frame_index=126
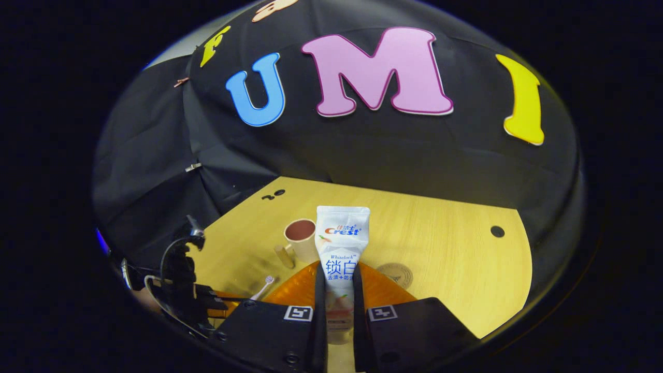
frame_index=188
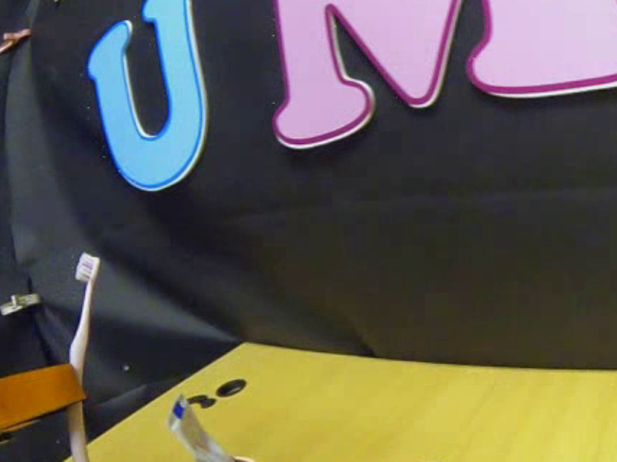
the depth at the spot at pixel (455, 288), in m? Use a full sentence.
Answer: In this image, the depth of the spot at pixel (455, 288) is roughly 0.462 meters.
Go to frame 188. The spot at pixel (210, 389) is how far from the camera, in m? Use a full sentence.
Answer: In camera coordinates, the spot at pixel (210, 389) has a depth of 0.705 meters.
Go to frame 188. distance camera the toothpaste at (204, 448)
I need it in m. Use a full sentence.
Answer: Relative to the camera, the toothpaste at (204, 448) sits at a depth of 0.315 meters.
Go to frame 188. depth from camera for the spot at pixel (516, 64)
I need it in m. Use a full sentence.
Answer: The estimated depth of the spot at pixel (516, 64) from the camera is 0.319 meters.
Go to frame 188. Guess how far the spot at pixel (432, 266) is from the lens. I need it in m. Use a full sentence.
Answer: The image puts the spot at pixel (432, 266) at a depth of 0.467 meters.
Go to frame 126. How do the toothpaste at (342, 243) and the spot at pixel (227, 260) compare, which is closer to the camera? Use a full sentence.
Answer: Weighing the toothpaste at (342, 243) against the spot at pixel (227, 260) for camera distance, the nearer is the toothpaste at (342, 243).
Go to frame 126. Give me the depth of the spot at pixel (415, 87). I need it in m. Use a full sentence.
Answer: In camera coordinates, the spot at pixel (415, 87) has a depth of 0.295 meters.
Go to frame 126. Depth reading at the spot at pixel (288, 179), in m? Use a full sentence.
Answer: From where the picture was taken, the spot at pixel (288, 179) is about 0.827 meters away.
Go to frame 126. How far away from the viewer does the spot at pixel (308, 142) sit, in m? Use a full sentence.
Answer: The image puts the spot at pixel (308, 142) at a depth of 0.576 meters.
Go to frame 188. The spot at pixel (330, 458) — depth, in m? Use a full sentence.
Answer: In camera coordinates, the spot at pixel (330, 458) has a depth of 0.433 meters.
